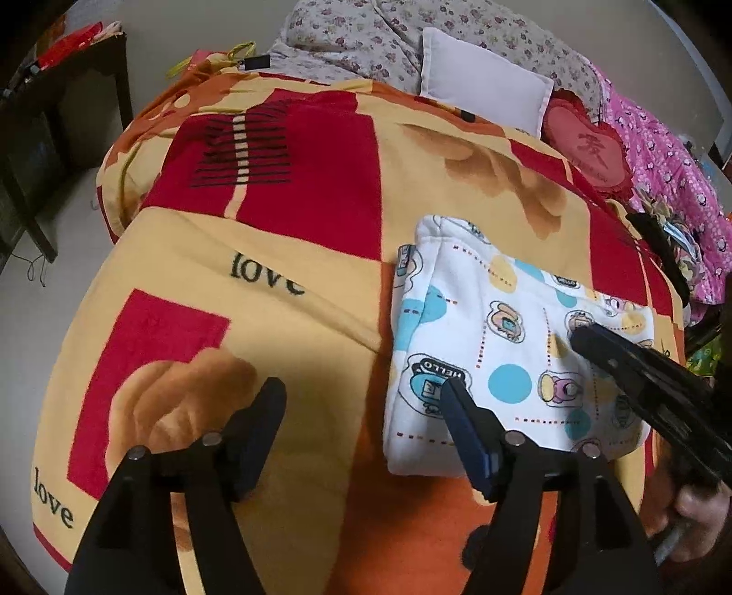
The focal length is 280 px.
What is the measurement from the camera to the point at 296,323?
17.0 centimetres

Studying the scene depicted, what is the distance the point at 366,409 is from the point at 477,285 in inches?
3.71

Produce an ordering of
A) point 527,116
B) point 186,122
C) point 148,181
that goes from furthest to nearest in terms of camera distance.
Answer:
point 527,116
point 148,181
point 186,122

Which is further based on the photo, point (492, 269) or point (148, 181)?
point (148, 181)

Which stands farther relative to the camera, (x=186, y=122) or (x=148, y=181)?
(x=148, y=181)

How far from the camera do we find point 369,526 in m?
0.117

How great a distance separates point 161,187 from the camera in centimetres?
20.7

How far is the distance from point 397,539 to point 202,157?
0.340 metres

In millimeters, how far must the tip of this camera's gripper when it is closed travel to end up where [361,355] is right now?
38

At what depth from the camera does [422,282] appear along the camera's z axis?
0.151 m

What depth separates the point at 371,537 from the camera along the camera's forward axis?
11.3 cm

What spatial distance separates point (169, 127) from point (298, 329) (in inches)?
13.75

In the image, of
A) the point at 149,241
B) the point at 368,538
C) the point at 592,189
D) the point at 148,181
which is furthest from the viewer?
the point at 592,189

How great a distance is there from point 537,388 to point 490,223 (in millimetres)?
149

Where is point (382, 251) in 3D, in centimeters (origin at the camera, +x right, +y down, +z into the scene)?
(1.4, -4.3, 21.3)

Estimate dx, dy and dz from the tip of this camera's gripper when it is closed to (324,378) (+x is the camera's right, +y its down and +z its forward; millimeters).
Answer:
(-22, 6, 26)

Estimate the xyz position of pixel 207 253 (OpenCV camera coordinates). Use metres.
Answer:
(-0.114, -0.039, 0.180)

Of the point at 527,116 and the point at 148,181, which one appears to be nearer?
the point at 148,181

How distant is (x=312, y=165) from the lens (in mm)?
221

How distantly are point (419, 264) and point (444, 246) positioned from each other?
1.7 centimetres

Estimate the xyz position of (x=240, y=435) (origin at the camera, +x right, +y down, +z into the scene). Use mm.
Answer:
(-38, 40, 75)

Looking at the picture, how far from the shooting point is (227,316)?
0.163 metres

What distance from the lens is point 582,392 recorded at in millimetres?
144

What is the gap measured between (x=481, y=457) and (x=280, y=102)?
0.309m

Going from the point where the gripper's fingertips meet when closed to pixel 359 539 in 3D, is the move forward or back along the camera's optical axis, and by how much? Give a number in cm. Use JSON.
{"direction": "back", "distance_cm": 1.9}

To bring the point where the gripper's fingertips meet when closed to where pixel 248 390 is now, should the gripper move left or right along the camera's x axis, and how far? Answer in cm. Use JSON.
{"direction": "left", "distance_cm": 6.4}

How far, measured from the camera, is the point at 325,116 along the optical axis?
0.210 meters
